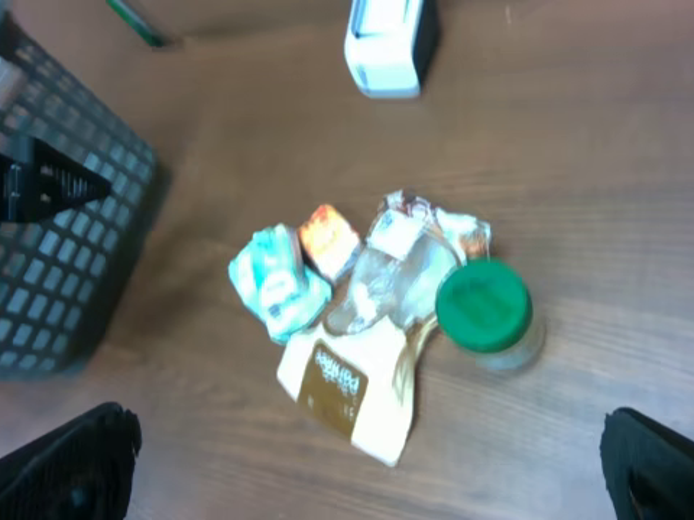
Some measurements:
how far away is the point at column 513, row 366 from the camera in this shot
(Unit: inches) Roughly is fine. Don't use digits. Fourteen inches.
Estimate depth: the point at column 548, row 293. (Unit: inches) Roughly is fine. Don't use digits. Fifteen inches.
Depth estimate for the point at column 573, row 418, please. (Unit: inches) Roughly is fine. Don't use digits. Thirteen inches.
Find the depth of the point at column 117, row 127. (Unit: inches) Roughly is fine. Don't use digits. Twenty-five inches.
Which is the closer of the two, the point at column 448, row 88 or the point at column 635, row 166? The point at column 635, row 166.
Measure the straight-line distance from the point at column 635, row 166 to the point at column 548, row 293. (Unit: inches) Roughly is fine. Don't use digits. Five inches.
